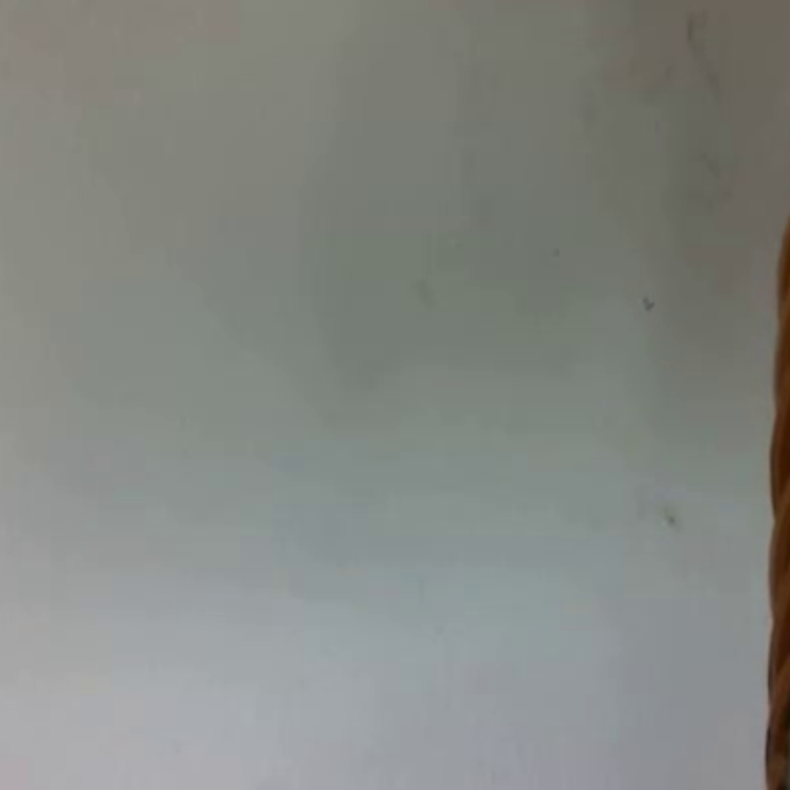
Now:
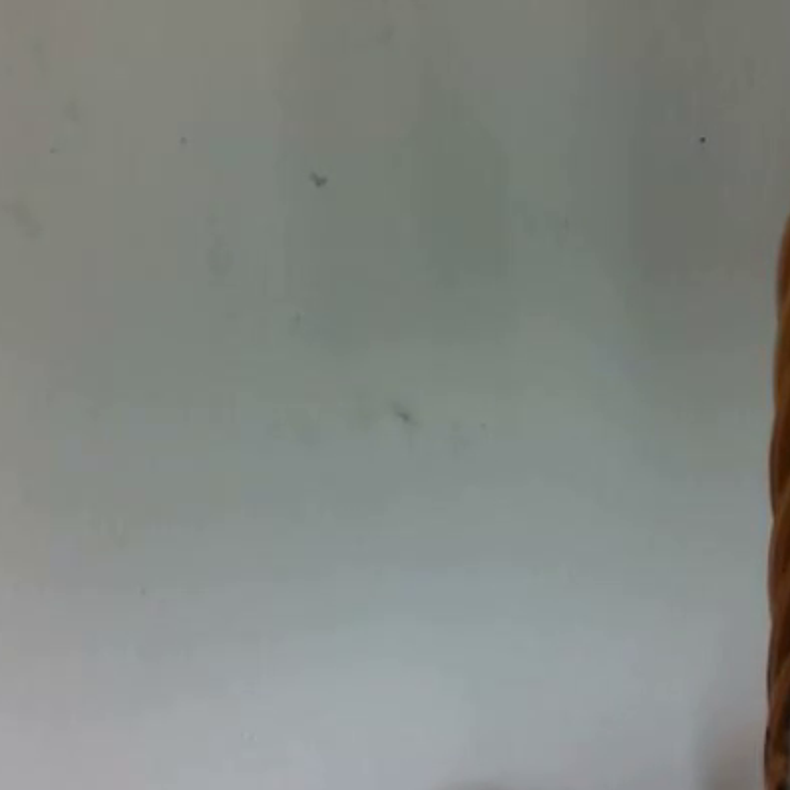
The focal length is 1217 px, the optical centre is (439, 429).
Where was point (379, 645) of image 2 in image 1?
[609, 718]
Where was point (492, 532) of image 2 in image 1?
[717, 636]
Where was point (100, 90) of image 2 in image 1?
[502, 200]
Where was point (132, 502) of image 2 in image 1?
[449, 552]
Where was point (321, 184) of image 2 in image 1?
[648, 308]
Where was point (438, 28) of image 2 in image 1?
[765, 196]
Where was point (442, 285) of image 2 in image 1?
[722, 413]
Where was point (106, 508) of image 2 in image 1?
[429, 553]
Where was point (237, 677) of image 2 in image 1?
[495, 723]
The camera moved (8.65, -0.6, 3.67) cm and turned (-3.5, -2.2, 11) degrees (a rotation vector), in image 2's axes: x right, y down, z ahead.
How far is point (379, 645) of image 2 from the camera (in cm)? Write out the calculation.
Match in image 1: (609, 718)
Lens distortion: small
Without the rotation = (609, 718) rotated by (3.5, 2.2, -11) degrees = (699, 601)
Parallax in x = 699 - 379 = 320 px
Pixels from centre = 699 - 439 = 260 px
Depth = (focal length * move right - pixels from centre * move ahead) / parallax = (1217 * 8.65 - 260 * 3.67) / 320 = (10527.05 - 954.2) / 320 = 9572.85 / 320 = 29.9 cm
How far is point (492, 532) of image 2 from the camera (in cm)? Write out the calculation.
Match in image 1: (717, 636)
Lens distortion: small
Without the rotation = (717, 636) rotated by (3.5, 2.2, -11) degrees = (792, 501)
Parallax in x = 792 - 492 = 300 px
Pixels from centre = 792 - 439 = 353 px
Depth = (focal length * move right - pixels from centre * move ahead) / parallax = (1217 * 8.65 - 353 * 3.67) / 300 = (10527.05 - 1295.51) / 300 = 9231.54 / 300 = 30.8 cm
